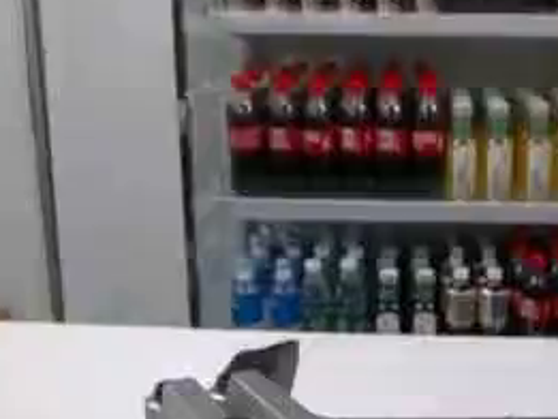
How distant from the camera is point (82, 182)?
213.4 cm

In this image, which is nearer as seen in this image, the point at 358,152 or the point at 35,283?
the point at 358,152

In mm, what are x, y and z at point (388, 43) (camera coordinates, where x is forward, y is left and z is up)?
(1597, -252, 381)

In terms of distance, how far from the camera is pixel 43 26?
205.7 centimetres

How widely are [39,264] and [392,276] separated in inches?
48.22

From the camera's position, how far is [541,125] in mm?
1304

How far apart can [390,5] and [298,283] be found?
22.76 inches

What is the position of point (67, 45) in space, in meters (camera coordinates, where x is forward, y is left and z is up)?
(2.053, 0.570, 0.452)

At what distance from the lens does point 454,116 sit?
1.327m

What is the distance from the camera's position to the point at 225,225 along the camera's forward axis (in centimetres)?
145.1

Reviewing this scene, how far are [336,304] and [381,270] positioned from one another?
115mm

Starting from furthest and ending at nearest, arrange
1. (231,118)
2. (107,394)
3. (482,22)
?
(231,118)
(482,22)
(107,394)

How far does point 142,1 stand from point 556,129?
119.3 cm

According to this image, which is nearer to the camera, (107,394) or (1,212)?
(107,394)

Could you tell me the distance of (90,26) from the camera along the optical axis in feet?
6.648

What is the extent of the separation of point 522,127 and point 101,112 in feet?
4.002

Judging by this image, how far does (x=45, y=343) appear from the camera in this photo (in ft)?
2.196

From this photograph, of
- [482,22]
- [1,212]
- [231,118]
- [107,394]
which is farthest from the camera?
[1,212]

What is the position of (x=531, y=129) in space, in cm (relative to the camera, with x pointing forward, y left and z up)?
(131.0, -48.9, 15.5)

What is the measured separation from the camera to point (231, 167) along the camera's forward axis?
4.744ft

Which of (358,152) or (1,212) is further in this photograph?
(1,212)

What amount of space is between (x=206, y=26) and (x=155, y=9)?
68.9 cm

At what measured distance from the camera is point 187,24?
4.202 feet
